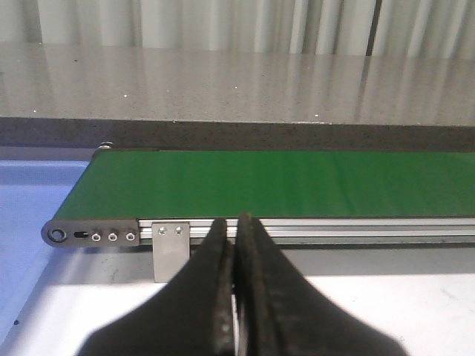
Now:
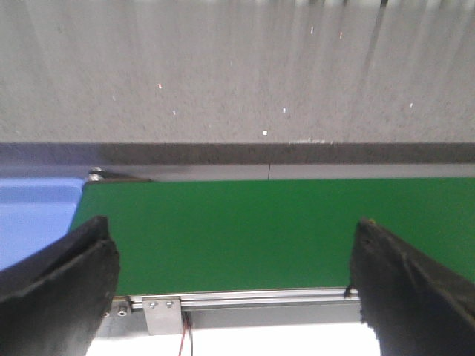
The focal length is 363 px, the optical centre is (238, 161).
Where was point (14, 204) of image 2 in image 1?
[19, 184]
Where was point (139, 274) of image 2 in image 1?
[148, 205]
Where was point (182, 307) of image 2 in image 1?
[190, 238]
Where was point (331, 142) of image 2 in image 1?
[330, 123]
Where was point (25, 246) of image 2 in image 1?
[28, 213]
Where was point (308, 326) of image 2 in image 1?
[320, 276]
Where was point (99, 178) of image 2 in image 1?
[109, 147]
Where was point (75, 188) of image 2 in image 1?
[80, 167]
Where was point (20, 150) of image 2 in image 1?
[34, 125]
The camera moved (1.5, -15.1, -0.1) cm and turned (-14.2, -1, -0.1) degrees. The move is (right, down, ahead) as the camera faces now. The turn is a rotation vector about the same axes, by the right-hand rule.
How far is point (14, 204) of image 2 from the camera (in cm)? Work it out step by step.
Match in image 1: (19, 184)
Lens distortion: small
With the camera's turn undone = (19, 184) rotated by (14.2, 1, 0.1) degrees = (24, 93)
Shift in y = 93 − 204 = -111 px
Pixels from centre = 93 − 161 = -68 px
Depth = (focal length × move down − pixels from centre × move ahead) / shift = (363 × (-15.1) − (-68) × (-0.1)) / (-111) = (-5481.3 − 6.8) / (-111) = -5488.1 / (-111) = 49.4 cm
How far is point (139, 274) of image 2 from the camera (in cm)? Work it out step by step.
Match in image 1: (148, 205)
Lens distortion: small
With the camera's turn undone = (148, 205) rotated by (14.2, 1, 0.1) degrees = (155, 114)
Shift in y = 114 − 274 = -160 px
Pixels from centre = 114 − 161 = -47 px
Depth = (focal length × move down − pixels from centre × move ahead) / shift = (363 × (-15.1) − (-47) × (-0.1)) / (-160) = (-5481.3 − 4.7) / (-160) = -5486 / (-160) = 34.3 cm
